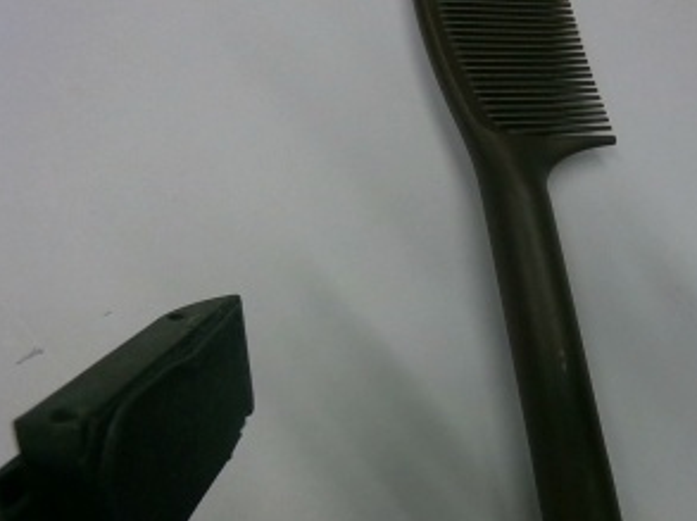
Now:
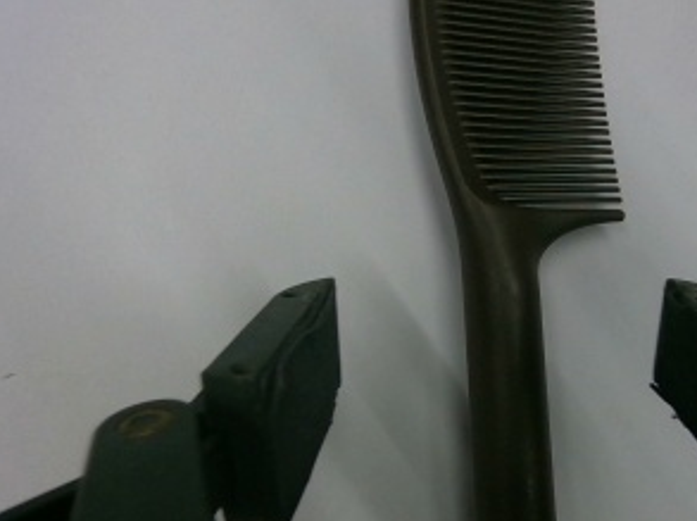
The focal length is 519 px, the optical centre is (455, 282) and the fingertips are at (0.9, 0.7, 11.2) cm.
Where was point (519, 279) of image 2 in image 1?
[532, 196]
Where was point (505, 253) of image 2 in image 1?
[515, 171]
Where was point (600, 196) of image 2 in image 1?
[591, 123]
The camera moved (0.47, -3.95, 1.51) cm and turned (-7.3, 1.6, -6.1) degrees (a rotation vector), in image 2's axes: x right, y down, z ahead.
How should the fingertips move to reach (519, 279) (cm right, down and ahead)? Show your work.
Match in image 1: (532, 196)
Lens distortion: small
Without the rotation = (532, 196) rotated by (7.3, -1.6, 6.1) degrees = (532, 135)
Parallax in y = 135 - 279 = -144 px
Pixels from centre = 135 - 282 = -147 px
Depth = (focal length * move down - pixels from centre * move ahead) / parallax = (519 * (-3.95) - (-147) * 1.51) / (-144) = (-2050.05 - (-221.97)) / (-144) = -1828.08 / (-144) = 12.7 cm
Right of the camera = (x - centre x) * depth / focal length = (519 - 455) * 12.7 / 519 = 1.6 cm
Down from the camera = (y - centre y) * depth / focal length = (279 - 282) * 12.7 / 519 = -0.1 cm
From the fingertips = (right, down, depth) - fingertips = (1.6, -0.1, 12.7) - (0.9, 0.7, 11.2) = (0.7, -0.8, 1.5) cm
Between the fingers? no
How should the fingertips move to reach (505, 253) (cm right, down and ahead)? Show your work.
Match in image 1: (515, 171)
Lens distortion: small
Without the rotation = (515, 171) rotated by (7.3, -1.6, 6.1) degrees = (518, 107)
Parallax in y = 107 - 253 = -146 px
Pixels from centre = 107 - 282 = -175 px
Depth = (focal length * move down - pixels from centre * move ahead) / parallax = (519 * (-3.95) - (-175) * 1.51) / (-146) = (-2050.05 - (-264.25)) / (-146) = -1785.8 / (-146) = 12.2 cm
Right of the camera = (x - centre x) * depth / focal length = (505 - 455) * 12.2 / 519 = 1.2 cm
Down from the camera = (y - centre y) * depth / focal length = (253 - 282) * 12.2 / 519 = -0.7 cm
From the fingertips = (right, down, depth) - fingertips = (1.2, -0.7, 12.2) - (0.9, 0.7, 11.2) = (0.3, -1.4, 1.0) cm
Between the fingers? maybe
